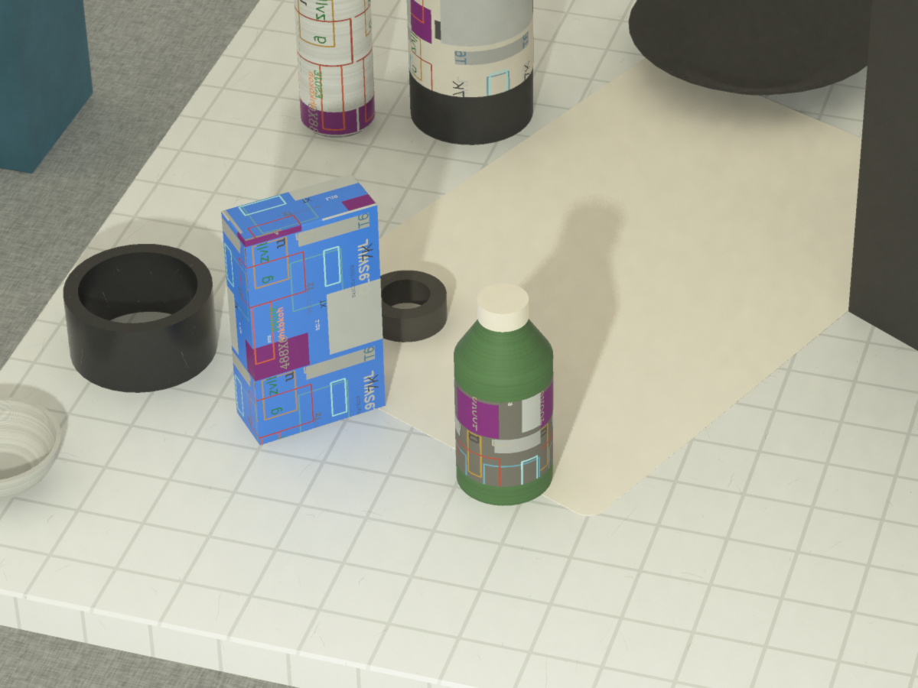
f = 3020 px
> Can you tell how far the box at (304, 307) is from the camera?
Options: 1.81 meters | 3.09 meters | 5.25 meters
1.81 meters
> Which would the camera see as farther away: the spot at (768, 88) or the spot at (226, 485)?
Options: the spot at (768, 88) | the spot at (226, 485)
the spot at (768, 88)
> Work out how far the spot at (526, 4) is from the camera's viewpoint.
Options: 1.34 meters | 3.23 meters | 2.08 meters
2.08 meters
